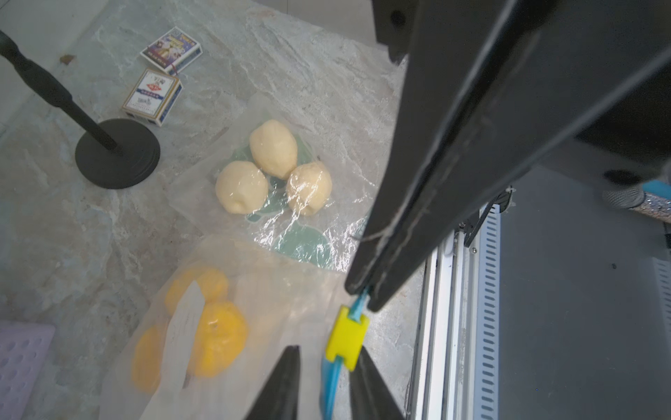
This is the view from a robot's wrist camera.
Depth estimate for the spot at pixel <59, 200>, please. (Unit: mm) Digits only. 343
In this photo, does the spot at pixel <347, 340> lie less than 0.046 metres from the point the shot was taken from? No
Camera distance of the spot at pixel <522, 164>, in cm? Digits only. 4.8
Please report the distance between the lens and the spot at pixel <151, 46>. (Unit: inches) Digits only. 16.9
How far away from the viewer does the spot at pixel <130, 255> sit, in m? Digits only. 0.337
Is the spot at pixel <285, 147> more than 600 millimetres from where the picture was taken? No
